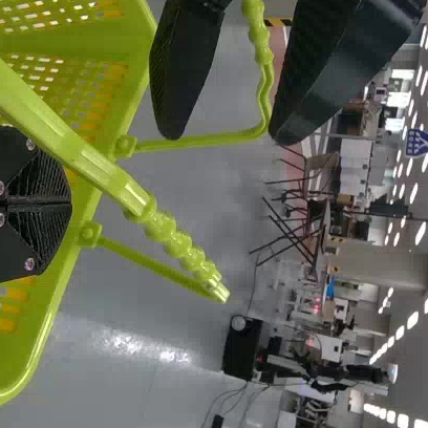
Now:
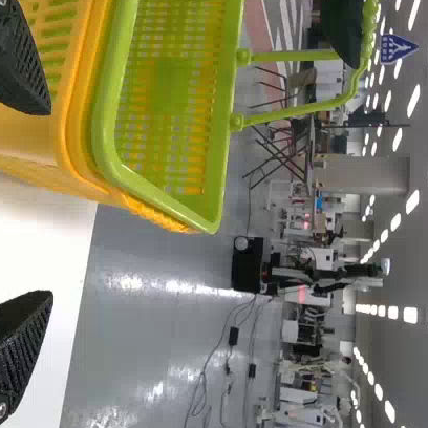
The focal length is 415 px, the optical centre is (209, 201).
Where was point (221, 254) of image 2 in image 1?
[217, 330]
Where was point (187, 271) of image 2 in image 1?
[170, 347]
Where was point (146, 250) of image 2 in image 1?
[123, 321]
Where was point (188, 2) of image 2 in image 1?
[81, 70]
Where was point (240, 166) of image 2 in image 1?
[248, 240]
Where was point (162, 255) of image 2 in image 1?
[141, 328]
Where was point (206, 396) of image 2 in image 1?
out of view
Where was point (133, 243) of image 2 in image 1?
[109, 313]
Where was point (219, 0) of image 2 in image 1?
[119, 71]
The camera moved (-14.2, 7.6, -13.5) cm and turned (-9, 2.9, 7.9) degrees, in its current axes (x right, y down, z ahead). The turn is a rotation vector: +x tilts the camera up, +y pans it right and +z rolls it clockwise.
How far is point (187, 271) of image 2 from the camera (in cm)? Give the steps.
In image 1: (170, 347)
Lens distortion: small
With the camera's turn undone = (170, 347) rotated by (9, -2.9, -7.9) degrees = (166, 283)
Shift in x = 166 - 187 = -21 px
Pixels from centre = 166 - 209 = -43 px
Depth = (focal length * move right - pixels from centre * move ahead) / shift = (415 * (-14.2) - (-43) * (-13.5)) / (-21) = (-5893 - 580.5) / (-21) = -6473.5 / (-21) = 308.3 cm
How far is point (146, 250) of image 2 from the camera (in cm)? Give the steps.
In image 1: (123, 321)
Lens distortion: small
With the camera's turn undone = (123, 321) rotated by (9, -2.9, -7.9) degrees = (117, 266)
Shift in x = 117 - 146 = -29 px
Pixels from centre = 117 - 209 = -92 px
Depth = (focal length * move right - pixels from centre * move ahead) / shift = (415 * (-14.2) - (-92) * (-13.5)) / (-29) = (-5893 - 1242) / (-29) = -7135 / (-29) = 246.0 cm
